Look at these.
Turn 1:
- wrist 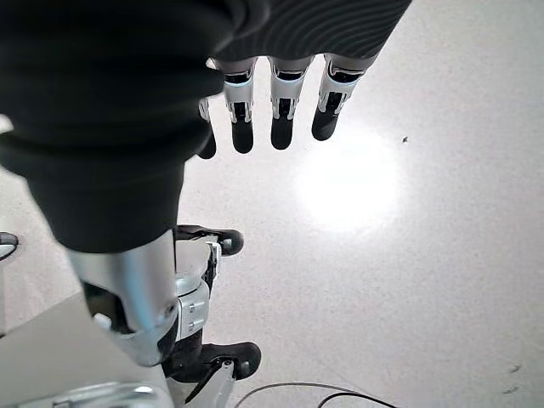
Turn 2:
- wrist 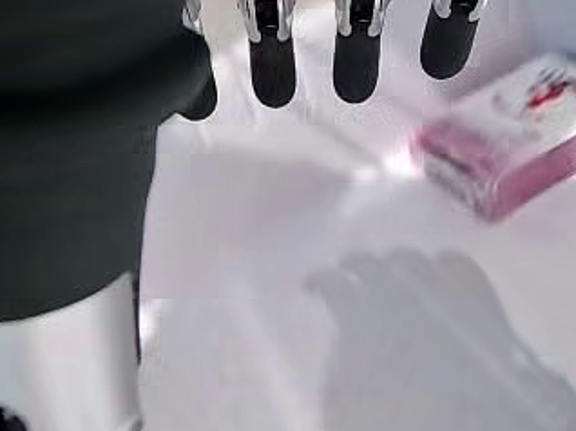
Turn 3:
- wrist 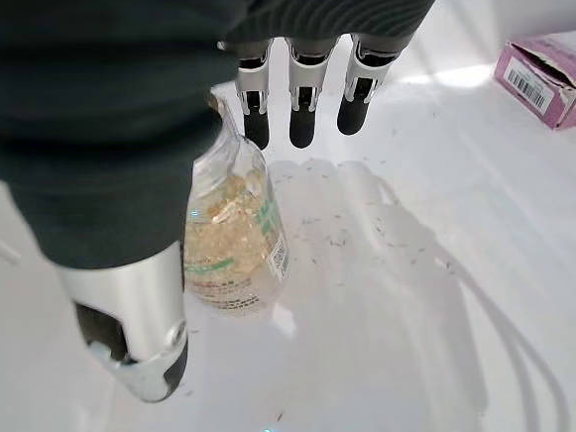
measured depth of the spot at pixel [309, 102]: 140 mm.
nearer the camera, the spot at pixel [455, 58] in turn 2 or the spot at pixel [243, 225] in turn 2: The spot at pixel [455, 58] in turn 2.
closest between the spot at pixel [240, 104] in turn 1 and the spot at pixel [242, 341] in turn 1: The spot at pixel [240, 104] in turn 1.
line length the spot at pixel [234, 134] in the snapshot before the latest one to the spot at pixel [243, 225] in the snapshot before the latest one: 47 mm.
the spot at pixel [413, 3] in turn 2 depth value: 293 mm.
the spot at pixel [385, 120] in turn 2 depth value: 303 mm.
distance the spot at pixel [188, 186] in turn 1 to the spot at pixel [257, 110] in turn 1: 255 mm.
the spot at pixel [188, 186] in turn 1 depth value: 639 mm.
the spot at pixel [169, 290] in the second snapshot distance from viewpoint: 279 mm.
